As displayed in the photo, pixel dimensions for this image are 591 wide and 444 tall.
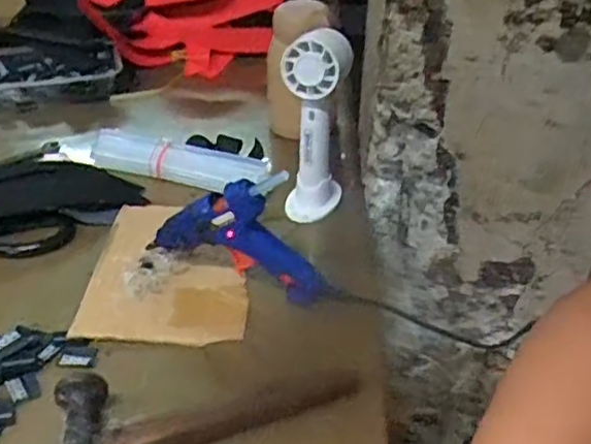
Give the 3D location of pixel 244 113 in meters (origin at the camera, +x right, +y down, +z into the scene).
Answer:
(-0.060, -0.129, 0.804)

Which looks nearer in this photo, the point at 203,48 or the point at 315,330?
the point at 315,330

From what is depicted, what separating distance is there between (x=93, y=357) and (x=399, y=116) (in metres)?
0.303

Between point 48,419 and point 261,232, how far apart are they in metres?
0.194

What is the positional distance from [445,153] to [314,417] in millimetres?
236

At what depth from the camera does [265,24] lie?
84.9cm

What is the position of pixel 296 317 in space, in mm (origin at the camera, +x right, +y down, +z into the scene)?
(1, 72, 510)

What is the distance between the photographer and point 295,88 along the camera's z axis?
1.946 feet

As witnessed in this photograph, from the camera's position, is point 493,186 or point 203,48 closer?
point 493,186

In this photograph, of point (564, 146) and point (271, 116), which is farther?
point (271, 116)

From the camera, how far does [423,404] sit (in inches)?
28.46

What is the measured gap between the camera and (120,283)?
21.16 inches

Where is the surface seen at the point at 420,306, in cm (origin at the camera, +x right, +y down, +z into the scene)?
(11.9, 8.0, 64.8)

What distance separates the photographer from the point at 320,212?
63.7 cm

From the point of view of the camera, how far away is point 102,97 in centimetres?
82.0

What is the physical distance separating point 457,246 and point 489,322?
102 millimetres

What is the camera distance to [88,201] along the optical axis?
0.627 meters

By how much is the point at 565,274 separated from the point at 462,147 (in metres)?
0.172

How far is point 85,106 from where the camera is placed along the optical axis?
0.805m

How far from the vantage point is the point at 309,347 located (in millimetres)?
484

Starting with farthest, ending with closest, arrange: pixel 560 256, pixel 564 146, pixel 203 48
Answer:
1. pixel 203 48
2. pixel 560 256
3. pixel 564 146

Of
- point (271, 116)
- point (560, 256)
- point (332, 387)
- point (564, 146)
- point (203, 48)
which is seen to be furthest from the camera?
point (203, 48)
